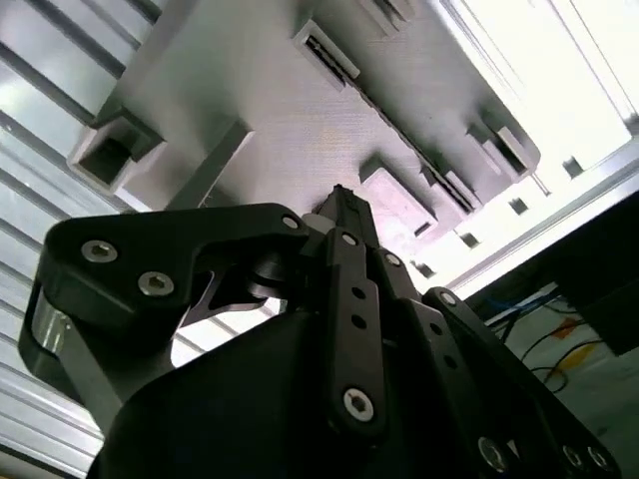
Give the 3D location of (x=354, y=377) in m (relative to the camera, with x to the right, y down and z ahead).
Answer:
(0.007, 0.025, 0.071)

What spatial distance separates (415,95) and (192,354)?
0.286 m

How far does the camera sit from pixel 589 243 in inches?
42.39

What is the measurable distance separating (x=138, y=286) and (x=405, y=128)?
20.0cm

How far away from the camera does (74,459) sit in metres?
0.462

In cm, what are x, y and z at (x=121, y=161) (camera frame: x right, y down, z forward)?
(-11.8, -4.5, 23.5)

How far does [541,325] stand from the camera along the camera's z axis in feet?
4.107

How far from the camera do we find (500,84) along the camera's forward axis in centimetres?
22.6

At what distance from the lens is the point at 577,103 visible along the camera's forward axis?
231 millimetres

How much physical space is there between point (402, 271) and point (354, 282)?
0.032m

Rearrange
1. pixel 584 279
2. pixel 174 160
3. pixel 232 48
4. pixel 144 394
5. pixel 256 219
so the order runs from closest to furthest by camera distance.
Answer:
1. pixel 144 394
2. pixel 256 219
3. pixel 232 48
4. pixel 174 160
5. pixel 584 279

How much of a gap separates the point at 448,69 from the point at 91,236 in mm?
206

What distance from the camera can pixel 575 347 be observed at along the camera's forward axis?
1.290 m

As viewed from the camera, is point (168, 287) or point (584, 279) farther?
point (584, 279)

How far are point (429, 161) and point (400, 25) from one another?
80 mm

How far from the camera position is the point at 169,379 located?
6.3 cm

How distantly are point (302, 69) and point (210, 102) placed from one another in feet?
0.190

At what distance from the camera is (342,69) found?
198mm

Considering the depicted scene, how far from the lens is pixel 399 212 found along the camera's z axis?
257mm

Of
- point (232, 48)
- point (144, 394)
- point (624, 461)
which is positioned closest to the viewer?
point (144, 394)

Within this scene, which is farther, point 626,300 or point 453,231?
point 626,300

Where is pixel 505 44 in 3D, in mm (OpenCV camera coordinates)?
(103, -106, 216)

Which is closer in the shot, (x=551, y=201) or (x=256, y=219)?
(x=256, y=219)
